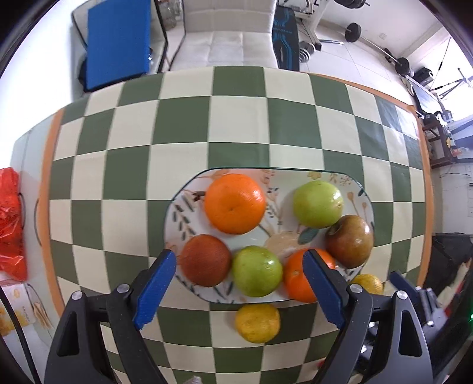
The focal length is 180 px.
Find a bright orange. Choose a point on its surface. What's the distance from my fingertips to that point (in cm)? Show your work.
Where the fingertips would meet: pixel (237, 247), depth ≈ 13.1 cm
Bright orange: pixel (235, 200), depth ≈ 16.2 cm
Forward = object depth - fingertip depth = 16.2 - 13.1 = 3.1 cm
Right of the fingertips ≈ -0.2 cm
Down from the fingertips ≈ -3.5 cm
Distance = √(forward² + right² + down²) = √(3.1² + (-0.2)² + (-3.5)²) = 4.7 cm
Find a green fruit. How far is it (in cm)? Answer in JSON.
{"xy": [257, 270], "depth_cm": 16.1}
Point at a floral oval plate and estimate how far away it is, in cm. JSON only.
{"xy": [280, 232], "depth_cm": 21.4}
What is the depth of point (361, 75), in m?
1.070
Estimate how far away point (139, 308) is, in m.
0.063
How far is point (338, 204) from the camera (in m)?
0.162
